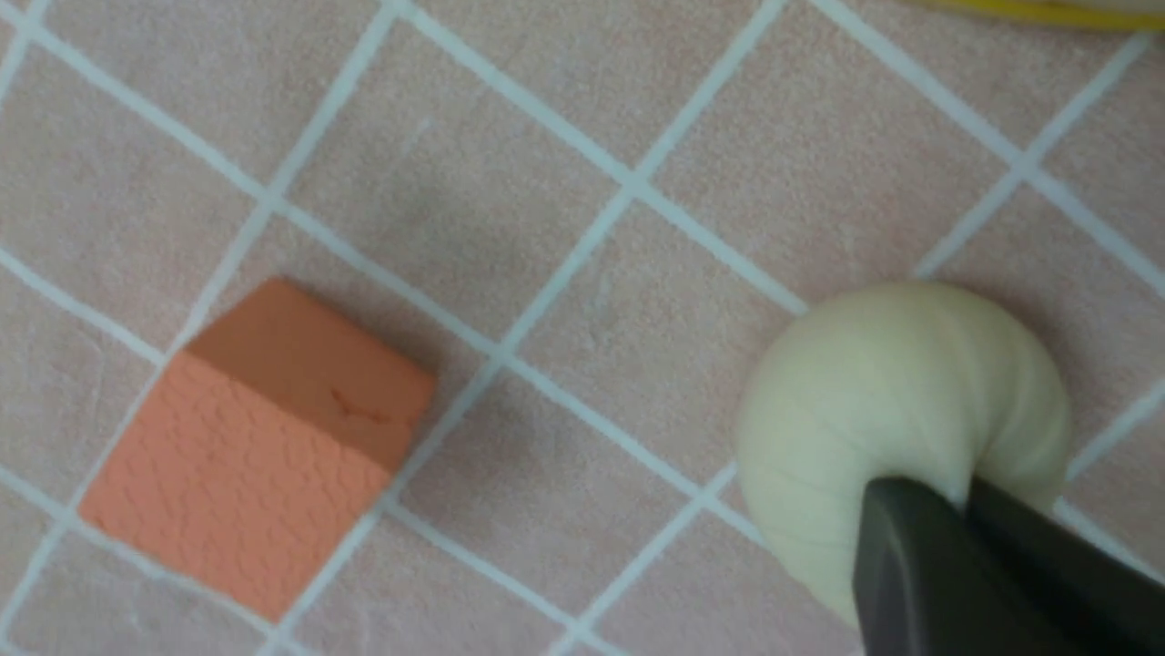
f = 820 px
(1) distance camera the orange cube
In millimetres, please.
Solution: 123
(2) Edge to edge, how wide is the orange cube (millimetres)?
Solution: 35
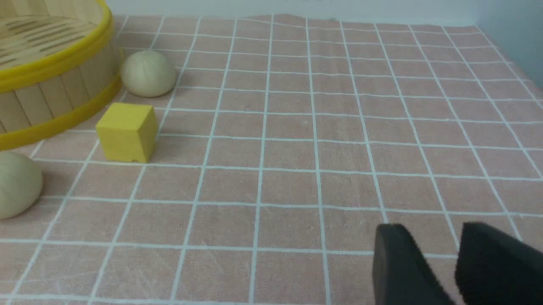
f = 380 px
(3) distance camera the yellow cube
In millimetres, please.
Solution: 308
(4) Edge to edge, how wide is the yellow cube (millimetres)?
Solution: 47
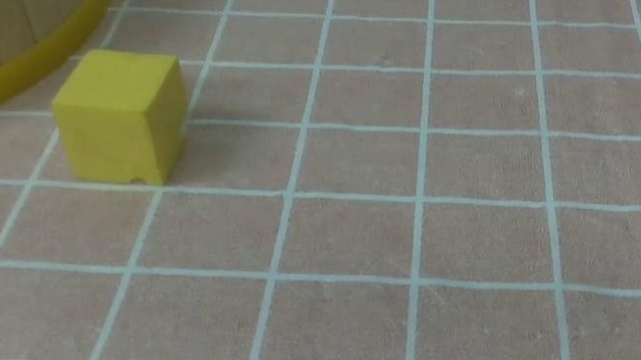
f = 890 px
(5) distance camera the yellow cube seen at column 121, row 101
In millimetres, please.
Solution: 318
